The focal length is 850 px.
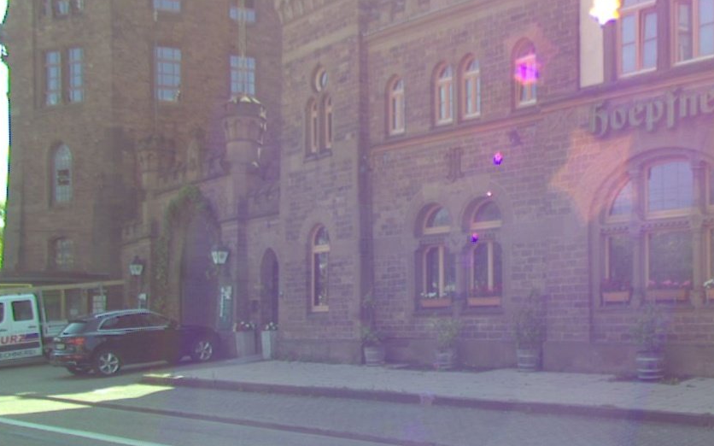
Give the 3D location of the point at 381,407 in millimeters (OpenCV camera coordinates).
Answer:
(413, 2960, 13821)

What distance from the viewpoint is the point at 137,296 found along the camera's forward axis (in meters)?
31.4

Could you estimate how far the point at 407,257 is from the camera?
20.0 metres

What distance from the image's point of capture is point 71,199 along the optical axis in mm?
35375

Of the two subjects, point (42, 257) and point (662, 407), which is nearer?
point (662, 407)

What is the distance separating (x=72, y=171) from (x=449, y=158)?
21.1 m

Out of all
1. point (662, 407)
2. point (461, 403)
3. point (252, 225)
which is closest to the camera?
point (662, 407)

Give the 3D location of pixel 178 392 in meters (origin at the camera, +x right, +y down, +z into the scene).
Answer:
(-3.71, 3.48, 18.04)

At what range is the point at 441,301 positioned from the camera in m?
19.2

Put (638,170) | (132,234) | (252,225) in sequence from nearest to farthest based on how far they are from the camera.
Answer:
1. (638,170)
2. (252,225)
3. (132,234)

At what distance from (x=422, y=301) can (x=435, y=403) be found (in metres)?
6.02

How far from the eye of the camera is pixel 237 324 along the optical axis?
2525 cm

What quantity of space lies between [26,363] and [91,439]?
2093 cm

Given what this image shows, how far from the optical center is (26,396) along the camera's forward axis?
62.1 ft

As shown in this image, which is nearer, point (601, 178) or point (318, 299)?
point (601, 178)

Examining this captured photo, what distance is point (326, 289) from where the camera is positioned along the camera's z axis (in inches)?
849

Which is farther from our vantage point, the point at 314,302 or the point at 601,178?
the point at 314,302

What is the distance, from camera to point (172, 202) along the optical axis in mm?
29703

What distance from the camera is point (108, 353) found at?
75.1 feet

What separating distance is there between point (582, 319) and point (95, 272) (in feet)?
76.4

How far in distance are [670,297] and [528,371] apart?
10.4 feet

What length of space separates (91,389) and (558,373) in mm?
10700

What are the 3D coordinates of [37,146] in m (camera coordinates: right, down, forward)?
(-12.85, -2.89, 36.47)
